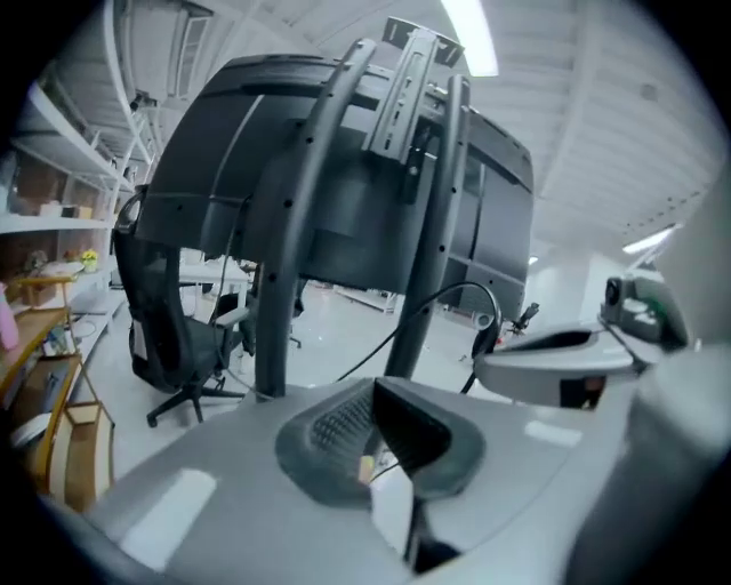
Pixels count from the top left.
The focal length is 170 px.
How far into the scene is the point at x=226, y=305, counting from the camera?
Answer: 118.0 centimeters
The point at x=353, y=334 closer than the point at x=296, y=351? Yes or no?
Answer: no
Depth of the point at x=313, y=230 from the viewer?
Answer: 28.1 centimeters
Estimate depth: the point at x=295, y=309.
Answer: 169.6 centimeters
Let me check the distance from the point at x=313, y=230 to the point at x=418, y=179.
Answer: 22.3 centimeters
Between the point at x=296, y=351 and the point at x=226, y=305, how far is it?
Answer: 85.1 centimeters
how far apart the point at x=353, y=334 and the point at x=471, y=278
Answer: 235.8 centimeters
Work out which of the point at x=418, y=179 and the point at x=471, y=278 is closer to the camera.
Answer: the point at x=418, y=179
